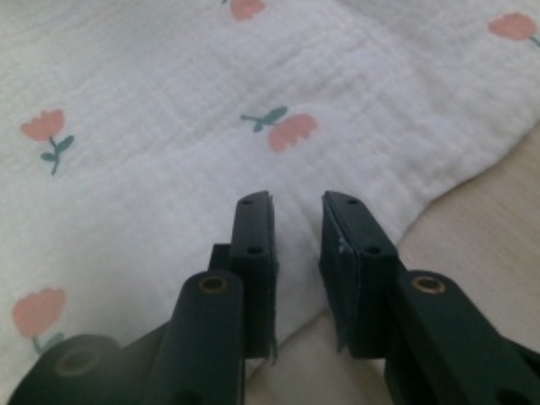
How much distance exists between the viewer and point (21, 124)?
0.153 m

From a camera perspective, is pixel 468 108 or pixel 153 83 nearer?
pixel 468 108

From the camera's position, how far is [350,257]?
0.240 feet

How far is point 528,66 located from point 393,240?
8.8cm

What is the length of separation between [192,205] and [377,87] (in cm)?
7.8

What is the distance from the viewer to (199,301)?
0.207ft

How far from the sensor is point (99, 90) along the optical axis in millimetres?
157

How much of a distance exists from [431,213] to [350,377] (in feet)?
0.173

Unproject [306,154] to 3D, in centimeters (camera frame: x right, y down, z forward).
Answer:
(1.2, -1.6, 12.7)

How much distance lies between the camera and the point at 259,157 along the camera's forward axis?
124 millimetres

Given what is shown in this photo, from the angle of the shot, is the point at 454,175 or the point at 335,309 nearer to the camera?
the point at 335,309

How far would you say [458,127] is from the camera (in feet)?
0.417

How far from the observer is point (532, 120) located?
12.5 centimetres

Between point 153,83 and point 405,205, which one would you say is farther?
point 153,83

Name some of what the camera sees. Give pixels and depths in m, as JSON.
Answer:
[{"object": "cloth", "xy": [157, 166], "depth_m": 0.134}]

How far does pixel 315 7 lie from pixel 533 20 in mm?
83

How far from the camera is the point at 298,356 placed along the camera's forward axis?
10.3 cm

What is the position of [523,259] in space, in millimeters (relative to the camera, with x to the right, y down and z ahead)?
(70, 16, 107)
